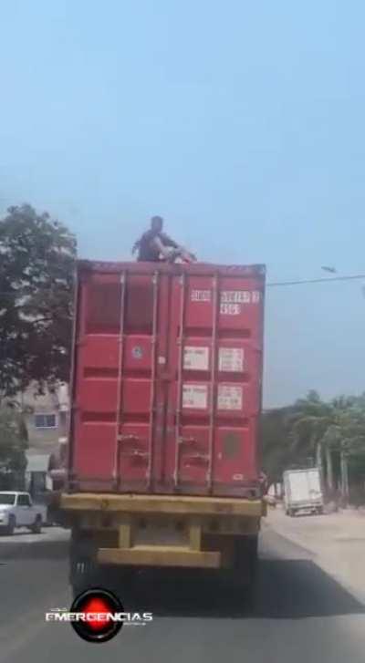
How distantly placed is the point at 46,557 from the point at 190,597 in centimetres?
849

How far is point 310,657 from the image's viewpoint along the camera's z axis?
34.0ft

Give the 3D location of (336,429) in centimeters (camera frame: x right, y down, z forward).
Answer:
(815, 517, 6519)

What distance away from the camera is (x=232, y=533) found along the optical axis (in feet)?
44.2

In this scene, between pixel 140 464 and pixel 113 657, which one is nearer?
pixel 113 657

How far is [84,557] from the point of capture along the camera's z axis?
14086 mm

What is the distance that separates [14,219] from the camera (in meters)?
25.9

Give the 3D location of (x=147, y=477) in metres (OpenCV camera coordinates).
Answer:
(-0.39, 1.64, 13.80)

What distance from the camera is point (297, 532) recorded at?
3997 centimetres

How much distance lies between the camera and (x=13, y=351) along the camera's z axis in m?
26.6

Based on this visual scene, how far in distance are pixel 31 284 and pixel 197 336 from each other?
42.2 feet

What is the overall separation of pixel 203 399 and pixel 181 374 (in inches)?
15.0

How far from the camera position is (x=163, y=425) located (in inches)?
548

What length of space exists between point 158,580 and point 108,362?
3736 mm

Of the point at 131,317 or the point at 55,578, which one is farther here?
the point at 55,578

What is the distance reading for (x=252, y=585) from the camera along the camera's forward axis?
14289 mm

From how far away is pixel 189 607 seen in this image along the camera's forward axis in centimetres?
1393

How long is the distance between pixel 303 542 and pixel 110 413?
19.3m

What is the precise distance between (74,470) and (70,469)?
0.04m

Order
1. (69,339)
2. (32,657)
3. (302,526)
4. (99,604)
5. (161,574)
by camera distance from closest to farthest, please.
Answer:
1. (99,604)
2. (32,657)
3. (161,574)
4. (69,339)
5. (302,526)

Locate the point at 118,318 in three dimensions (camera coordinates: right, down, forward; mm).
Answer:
(-735, -146, 14055)

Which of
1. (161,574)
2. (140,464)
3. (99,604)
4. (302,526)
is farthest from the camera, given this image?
(302,526)

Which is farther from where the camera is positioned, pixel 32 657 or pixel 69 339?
pixel 69 339
